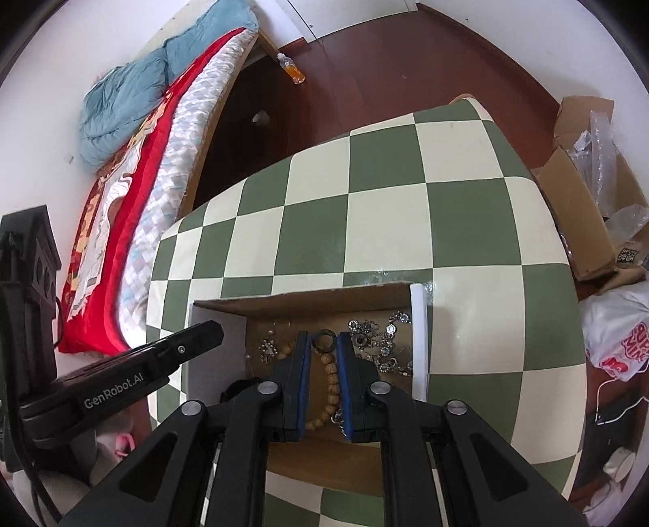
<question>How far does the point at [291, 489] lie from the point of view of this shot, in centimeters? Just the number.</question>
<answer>17.9</answer>
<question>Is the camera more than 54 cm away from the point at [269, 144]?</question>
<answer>yes</answer>
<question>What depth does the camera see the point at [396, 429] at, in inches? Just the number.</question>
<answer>2.0</answer>
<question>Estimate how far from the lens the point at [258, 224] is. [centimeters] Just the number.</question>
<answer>28.1</answer>
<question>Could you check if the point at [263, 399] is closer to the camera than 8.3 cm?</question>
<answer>yes</answer>
